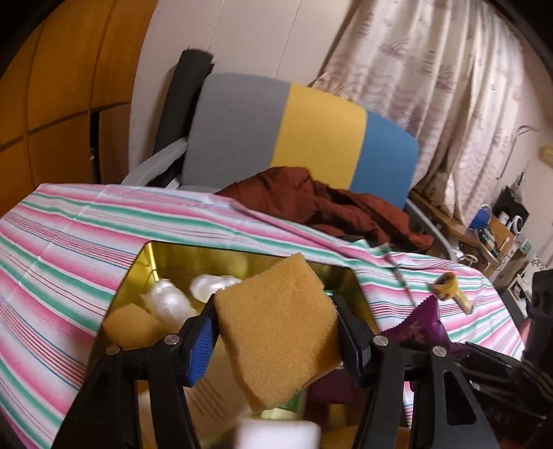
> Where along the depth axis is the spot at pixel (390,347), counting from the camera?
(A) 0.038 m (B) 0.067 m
B
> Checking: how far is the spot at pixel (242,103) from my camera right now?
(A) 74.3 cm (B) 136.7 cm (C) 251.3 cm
A
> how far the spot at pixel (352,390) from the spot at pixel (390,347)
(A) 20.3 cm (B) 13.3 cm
B
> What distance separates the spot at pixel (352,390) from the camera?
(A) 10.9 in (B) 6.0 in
B
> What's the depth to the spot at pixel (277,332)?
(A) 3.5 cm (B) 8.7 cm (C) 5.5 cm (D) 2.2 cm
B
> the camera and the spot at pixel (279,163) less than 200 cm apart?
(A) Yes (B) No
A
